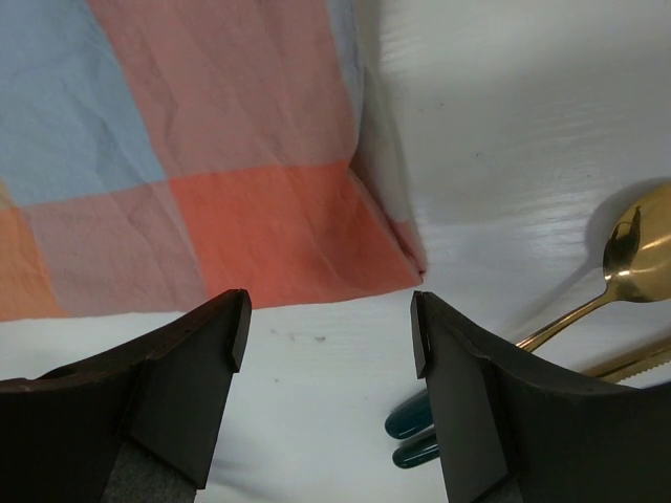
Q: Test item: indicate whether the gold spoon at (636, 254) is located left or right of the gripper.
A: Right
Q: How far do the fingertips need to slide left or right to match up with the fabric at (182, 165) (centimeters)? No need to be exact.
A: Left 7 cm
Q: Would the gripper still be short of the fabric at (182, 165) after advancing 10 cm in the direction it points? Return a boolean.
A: False
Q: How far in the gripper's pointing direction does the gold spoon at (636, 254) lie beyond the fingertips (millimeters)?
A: 17 mm
